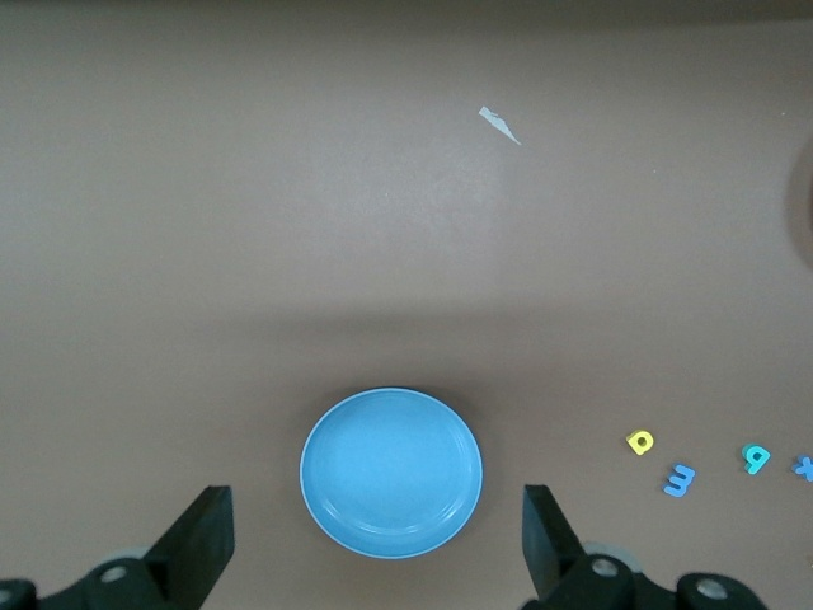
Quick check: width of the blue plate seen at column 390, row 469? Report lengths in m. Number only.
0.194
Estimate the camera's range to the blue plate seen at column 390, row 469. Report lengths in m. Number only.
0.552
